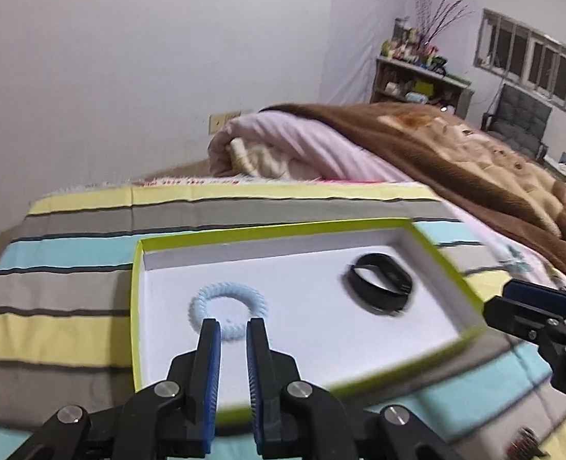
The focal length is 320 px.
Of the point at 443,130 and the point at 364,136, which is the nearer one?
the point at 364,136

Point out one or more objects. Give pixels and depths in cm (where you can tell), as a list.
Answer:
- black wristband (381, 288): 26.0 cm
- light blue spiral band (227, 310)
- striped cloth (60, 329): 18.5 cm

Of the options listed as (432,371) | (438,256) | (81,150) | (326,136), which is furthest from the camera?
(81,150)

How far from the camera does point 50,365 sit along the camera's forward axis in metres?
0.159

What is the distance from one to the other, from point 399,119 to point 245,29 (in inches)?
33.05

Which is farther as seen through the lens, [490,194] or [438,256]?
[490,194]

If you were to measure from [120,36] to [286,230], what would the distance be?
3.522ft

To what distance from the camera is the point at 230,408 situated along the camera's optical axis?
0.468 feet

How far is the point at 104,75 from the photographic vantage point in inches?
35.72

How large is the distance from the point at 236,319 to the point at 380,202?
27.9 cm

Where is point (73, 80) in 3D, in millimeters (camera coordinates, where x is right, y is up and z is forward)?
(-702, 539, 827)

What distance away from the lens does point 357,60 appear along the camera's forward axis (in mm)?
1970

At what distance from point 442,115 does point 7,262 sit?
1.720 metres

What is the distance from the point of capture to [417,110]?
1167mm

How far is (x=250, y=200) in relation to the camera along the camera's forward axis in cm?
37.1

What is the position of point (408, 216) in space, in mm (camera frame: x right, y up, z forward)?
(169, 19, 402)

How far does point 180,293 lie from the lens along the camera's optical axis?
240 millimetres

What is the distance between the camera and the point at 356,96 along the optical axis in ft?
7.126
